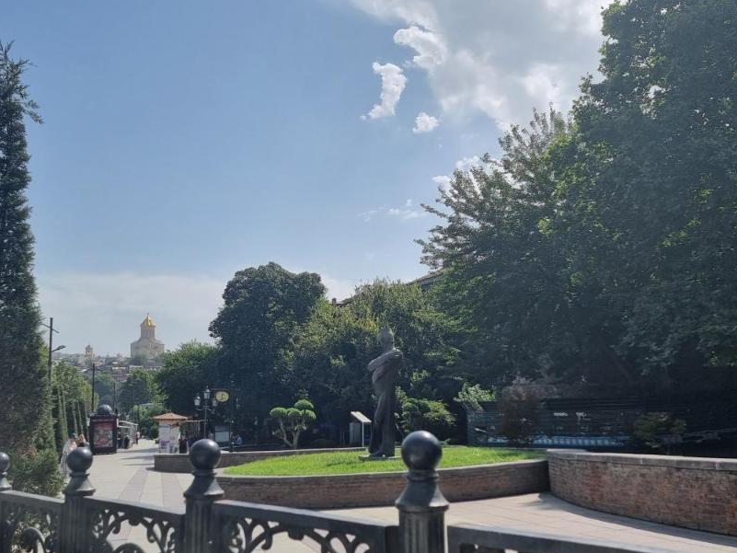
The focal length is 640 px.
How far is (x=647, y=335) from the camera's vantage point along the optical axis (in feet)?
56.5

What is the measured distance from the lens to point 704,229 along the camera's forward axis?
661 inches

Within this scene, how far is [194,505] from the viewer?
8.47 feet

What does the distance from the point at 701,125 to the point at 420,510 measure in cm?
1817

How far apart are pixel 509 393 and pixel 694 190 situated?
8892mm

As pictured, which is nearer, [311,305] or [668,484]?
[668,484]

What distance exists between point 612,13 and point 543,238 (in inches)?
270

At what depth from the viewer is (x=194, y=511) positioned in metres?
2.57

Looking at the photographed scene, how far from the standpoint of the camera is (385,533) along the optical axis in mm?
2012

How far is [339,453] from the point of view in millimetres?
17941

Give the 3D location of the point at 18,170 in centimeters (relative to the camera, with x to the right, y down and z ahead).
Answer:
(-461, -139, 819)

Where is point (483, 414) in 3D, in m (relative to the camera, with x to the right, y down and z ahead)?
(3.70, 4.51, 20.78)

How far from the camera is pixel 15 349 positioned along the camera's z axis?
7.77m

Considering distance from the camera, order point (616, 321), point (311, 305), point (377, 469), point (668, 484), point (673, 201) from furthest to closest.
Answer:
point (311, 305) > point (616, 321) > point (673, 201) > point (377, 469) > point (668, 484)

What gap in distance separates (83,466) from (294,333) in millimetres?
35733

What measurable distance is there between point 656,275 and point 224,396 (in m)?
23.3

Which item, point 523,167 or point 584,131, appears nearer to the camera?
point 584,131

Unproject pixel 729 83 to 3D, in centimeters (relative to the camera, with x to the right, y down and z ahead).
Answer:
(901, -480, 1724)

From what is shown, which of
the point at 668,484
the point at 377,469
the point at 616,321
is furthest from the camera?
the point at 616,321

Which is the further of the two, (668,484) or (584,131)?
(584,131)

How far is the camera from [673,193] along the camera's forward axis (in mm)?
17038

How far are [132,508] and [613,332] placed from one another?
20978mm

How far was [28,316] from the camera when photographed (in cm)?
799
